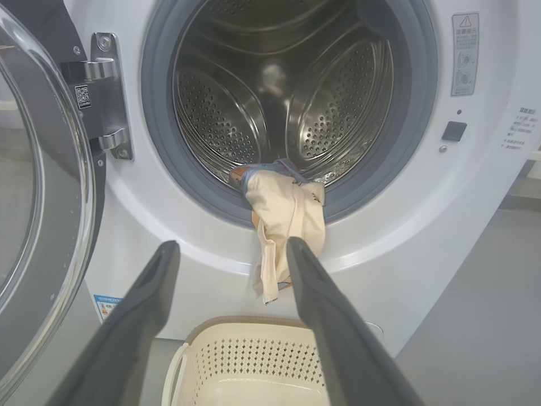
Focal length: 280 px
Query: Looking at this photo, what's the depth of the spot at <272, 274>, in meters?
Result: 0.366 meters
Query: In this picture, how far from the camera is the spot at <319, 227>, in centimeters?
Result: 38.7 centimeters
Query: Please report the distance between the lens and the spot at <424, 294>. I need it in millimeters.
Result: 472 millimeters
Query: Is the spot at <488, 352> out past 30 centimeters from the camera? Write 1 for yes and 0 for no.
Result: 1
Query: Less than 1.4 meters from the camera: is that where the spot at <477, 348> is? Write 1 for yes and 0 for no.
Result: 1
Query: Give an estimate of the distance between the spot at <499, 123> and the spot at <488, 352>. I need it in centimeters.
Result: 55.8 centimeters
